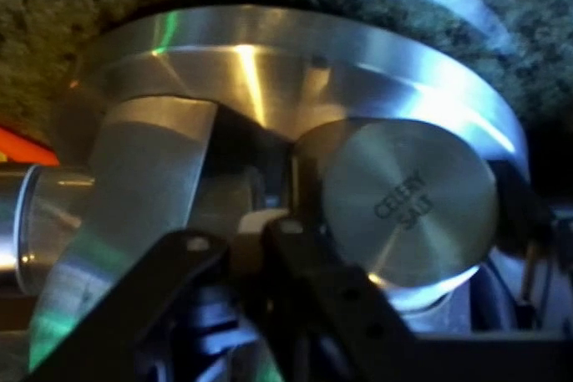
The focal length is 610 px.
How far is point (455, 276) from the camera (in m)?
0.15
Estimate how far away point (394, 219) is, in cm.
15.3
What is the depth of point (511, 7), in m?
0.19
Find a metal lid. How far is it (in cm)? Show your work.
Pixel: (408, 184)
Edge pixels: (344, 142), (476, 267)
Span in pixels = √((476 − 344)² + (267 − 142)²) = 182 px
Actual span ≈ 4.5 cm
Depth = focal length × actual span ÷ span in pixels = 610 × 4.5 ÷ 182 = 15.1 cm
